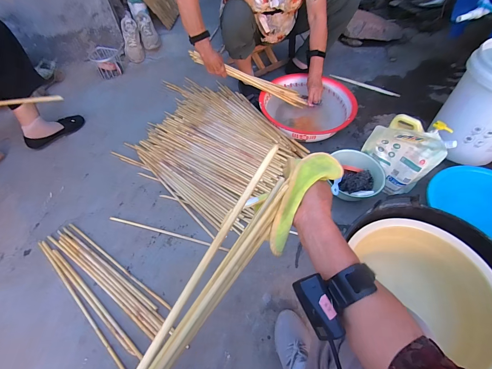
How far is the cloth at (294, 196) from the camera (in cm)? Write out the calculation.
Opposite edges: (338, 161), (270, 248)
Real size ≈ 17.2 cm
Size in the image = √((338 - 270)² + (248 - 161)²) = 110 px
Focal length ≈ 250 px
Distance from the camera = focal length · real size / size in the image = 250 · 17.2 / 110 = 39.1 cm
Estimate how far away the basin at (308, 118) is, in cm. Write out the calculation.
Opposite edges: (260, 107), (358, 107)
Real size ≈ 42.1 cm
Size in the image = 358 - 260 = 98 px
Distance from the camera = focal length · real size / size in the image = 250 · 42.1 / 98 = 107.4 cm
